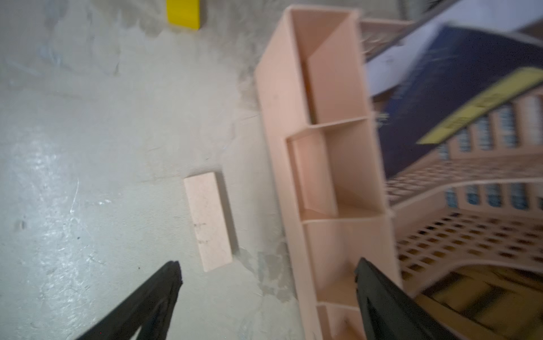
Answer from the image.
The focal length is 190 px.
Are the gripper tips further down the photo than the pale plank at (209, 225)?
yes
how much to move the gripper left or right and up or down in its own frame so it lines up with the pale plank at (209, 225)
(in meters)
0.061 m to the left; 0.044 m down
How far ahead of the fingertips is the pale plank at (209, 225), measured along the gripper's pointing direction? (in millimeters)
around 84 mm
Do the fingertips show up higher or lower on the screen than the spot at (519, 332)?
higher
